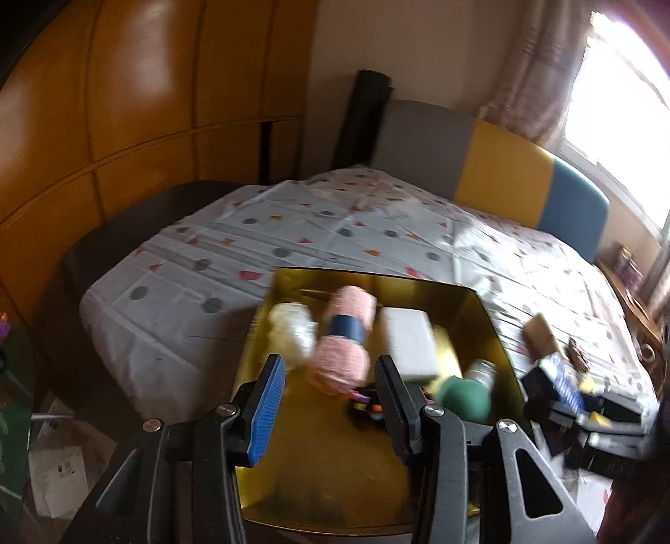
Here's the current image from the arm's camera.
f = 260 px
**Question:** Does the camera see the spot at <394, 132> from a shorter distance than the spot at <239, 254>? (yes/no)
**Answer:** no

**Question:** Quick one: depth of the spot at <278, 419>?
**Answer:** 218mm

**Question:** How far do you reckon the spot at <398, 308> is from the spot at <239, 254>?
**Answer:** 266mm

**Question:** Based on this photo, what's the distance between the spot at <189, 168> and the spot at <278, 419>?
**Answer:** 870mm

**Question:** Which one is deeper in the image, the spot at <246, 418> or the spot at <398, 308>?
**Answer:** the spot at <398, 308>

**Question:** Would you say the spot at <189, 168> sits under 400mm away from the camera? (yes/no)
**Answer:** no

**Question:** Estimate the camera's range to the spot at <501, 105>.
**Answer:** 708mm

